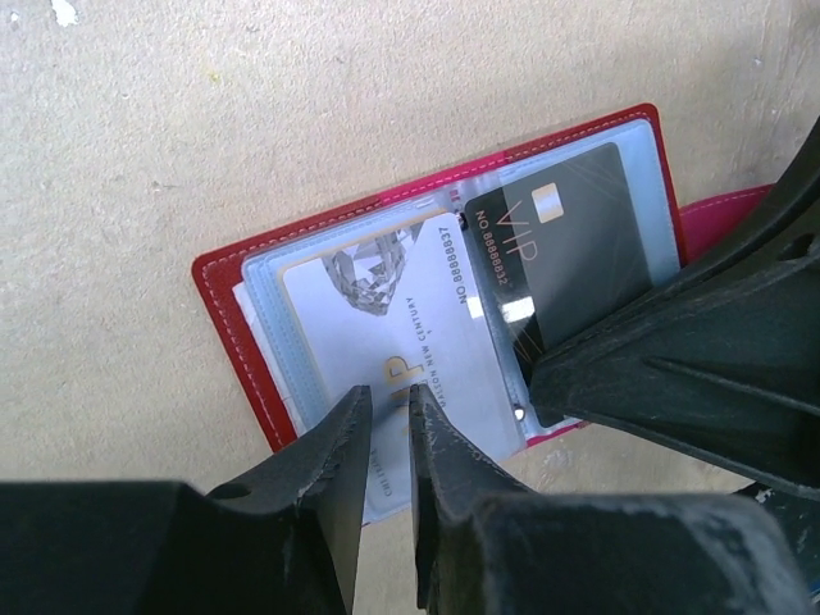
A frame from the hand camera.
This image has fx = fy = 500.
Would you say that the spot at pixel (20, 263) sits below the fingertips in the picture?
No
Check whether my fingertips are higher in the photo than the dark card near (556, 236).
No
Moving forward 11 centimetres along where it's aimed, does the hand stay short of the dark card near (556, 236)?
No
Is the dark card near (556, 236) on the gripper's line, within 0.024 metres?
No
